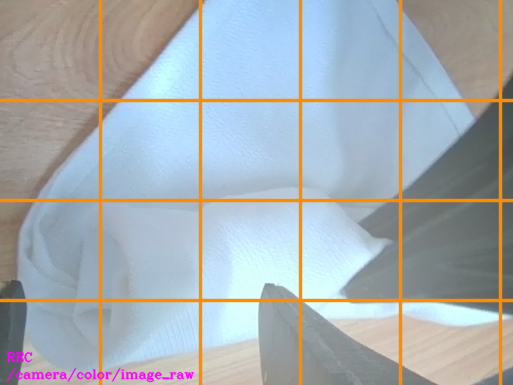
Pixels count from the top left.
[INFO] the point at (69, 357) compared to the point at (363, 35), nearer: point at (69, 357)
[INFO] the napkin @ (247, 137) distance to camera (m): 0.229
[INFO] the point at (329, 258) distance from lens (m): 0.213
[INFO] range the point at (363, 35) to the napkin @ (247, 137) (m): 0.064
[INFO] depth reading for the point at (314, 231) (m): 0.211
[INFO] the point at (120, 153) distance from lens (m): 0.200
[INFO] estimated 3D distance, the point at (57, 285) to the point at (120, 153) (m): 0.045
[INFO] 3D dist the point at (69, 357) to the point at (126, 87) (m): 0.083
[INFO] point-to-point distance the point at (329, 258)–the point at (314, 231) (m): 0.010
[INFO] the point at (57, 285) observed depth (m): 0.187
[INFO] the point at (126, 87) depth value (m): 0.199
